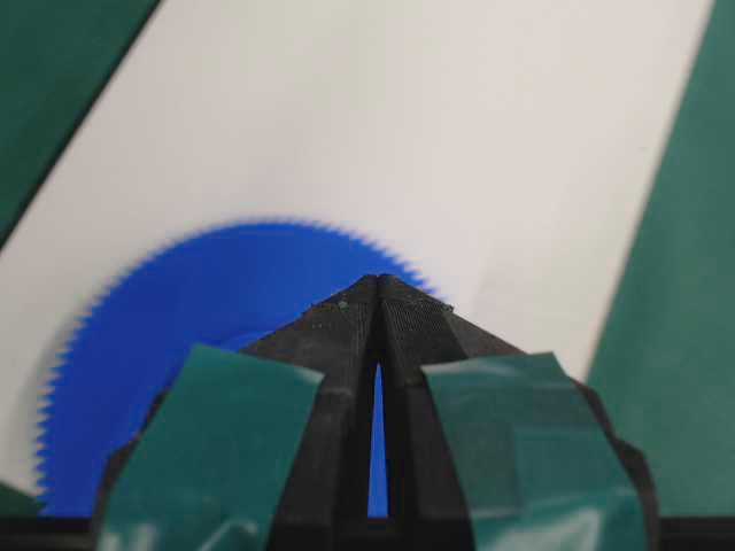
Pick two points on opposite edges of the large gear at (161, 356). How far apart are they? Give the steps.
Real size ≈ 12.5 cm
Endpoints: (39, 442), (340, 232)
Apparent size = √((340 - 39)² + (442 - 232)²) = 367 px
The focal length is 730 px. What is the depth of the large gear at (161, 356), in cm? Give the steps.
Distance = focal length · real size / apparent size = 730 · 12.5 / 367 = 24.9 cm
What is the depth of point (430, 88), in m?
0.289
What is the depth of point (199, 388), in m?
0.081
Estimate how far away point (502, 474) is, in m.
0.069
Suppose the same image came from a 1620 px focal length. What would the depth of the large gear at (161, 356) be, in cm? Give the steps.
Distance = focal length · real size / apparent size = 1620 · 12.5 / 367 = 55.2 cm
